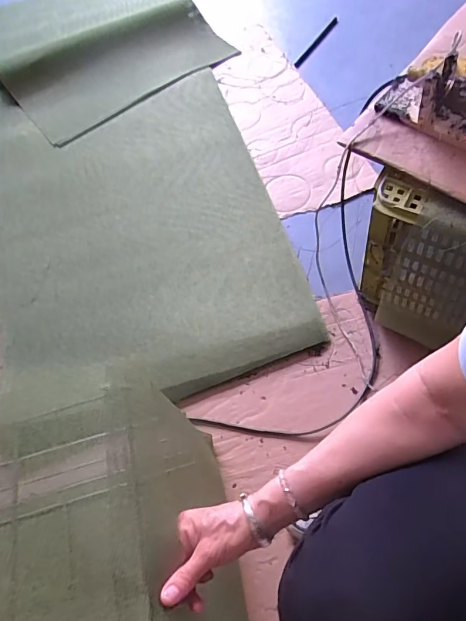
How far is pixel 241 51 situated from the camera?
1.395 m

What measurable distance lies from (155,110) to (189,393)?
0.833 m

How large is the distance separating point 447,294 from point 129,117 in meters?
1.002

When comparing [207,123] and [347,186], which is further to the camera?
[207,123]

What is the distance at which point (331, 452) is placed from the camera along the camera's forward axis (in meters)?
0.414

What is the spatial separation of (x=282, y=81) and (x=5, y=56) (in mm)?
839

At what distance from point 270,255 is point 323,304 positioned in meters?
0.170

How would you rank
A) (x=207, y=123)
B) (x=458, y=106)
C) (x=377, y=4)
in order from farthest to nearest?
(x=377, y=4)
(x=207, y=123)
(x=458, y=106)

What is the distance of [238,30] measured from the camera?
55.81 inches

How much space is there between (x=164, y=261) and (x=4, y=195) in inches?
19.29

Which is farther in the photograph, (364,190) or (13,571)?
(364,190)

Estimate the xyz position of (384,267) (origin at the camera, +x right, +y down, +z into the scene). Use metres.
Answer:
(0.281, -0.079, 0.769)

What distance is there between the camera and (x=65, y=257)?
111.1 cm

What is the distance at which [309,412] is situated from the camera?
838 mm

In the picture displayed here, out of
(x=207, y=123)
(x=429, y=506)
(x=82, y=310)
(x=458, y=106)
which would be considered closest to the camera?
(x=429, y=506)

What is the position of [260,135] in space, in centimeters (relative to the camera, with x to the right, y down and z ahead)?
(8.8, -47.4, 120.4)

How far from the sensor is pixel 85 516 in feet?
1.422

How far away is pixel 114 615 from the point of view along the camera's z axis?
397 mm

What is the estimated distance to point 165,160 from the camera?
1214 millimetres

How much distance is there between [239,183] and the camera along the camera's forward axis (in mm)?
1130

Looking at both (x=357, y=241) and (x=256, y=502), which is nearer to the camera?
(x=256, y=502)

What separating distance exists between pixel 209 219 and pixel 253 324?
313 mm

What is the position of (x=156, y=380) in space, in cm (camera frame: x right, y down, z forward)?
(-13.9, 13.9, 90.3)
